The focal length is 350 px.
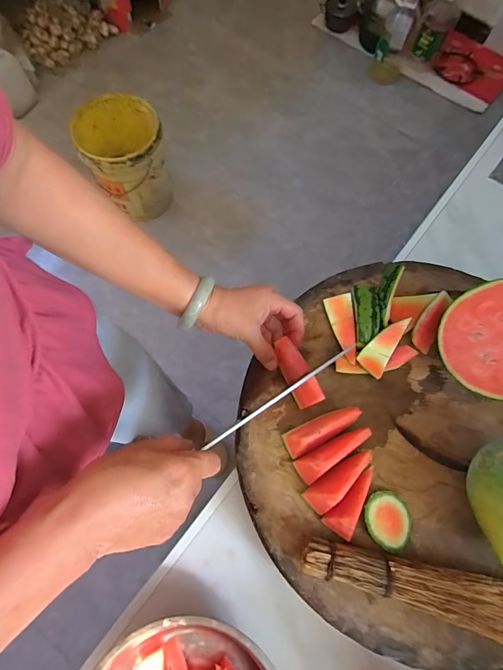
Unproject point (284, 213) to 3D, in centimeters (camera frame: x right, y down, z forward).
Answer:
(13.3, -49.8, 144.5)

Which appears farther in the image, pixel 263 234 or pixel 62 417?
pixel 263 234

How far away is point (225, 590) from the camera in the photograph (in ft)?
1.486

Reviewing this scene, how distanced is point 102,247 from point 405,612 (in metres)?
0.488

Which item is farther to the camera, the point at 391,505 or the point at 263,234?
the point at 263,234

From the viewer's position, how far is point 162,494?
0.892ft

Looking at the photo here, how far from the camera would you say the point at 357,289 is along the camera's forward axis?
48.5 cm

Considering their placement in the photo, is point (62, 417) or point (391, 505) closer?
point (62, 417)

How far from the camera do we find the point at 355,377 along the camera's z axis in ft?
1.514

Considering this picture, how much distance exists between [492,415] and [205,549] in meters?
0.413

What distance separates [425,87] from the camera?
1640 millimetres

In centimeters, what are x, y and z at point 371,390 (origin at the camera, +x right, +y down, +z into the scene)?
(15.4, 7.2, 45.7)

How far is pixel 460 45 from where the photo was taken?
166.9 centimetres

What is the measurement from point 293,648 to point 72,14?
2430 mm

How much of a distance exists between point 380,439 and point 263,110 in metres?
1.622

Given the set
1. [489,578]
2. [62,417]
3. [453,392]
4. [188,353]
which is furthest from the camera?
[188,353]

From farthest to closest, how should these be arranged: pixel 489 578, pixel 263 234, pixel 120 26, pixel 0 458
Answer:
pixel 120 26 → pixel 263 234 → pixel 489 578 → pixel 0 458

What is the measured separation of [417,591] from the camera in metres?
0.357

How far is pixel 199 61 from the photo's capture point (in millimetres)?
1645

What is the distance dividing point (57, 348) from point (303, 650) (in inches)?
18.34

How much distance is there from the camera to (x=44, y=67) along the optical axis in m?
1.691

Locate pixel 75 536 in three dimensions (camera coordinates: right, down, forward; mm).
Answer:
(-120, 138, 243)

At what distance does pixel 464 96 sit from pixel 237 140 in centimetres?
105.3
